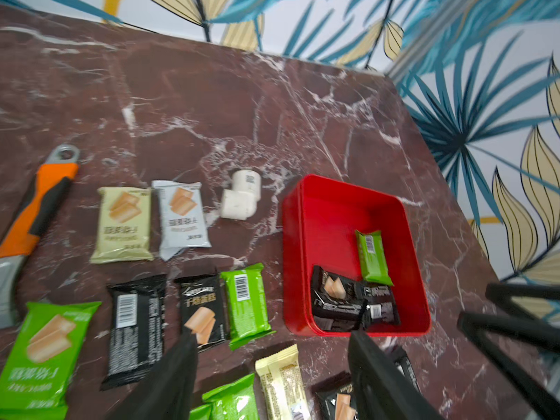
Distance between the wrench at pixel 37,203 and the spot at 477,80 please
[centimeters]
80.6

Quick check: how far is the spot at 384,144 from the spot at 474,86? [centimeters]
25.5

Distance from the spot at 548,65 to the spot at 296,167? [centimeters]
51.9

So how far away from us is the wrench at pixel 37,203 in this picture? [centimeters]
21.7

distance from camera to the spot at 384,144? [centimeters]
52.9

Relative to the camera, is the spot at 144,292 nearer than the spot at 474,86?
Yes

Is distance camera to the spot at 296,167 smaller than 61 cm?
Yes

closer one? the spot at 548,65 / the spot at 477,80
spot at 548,65

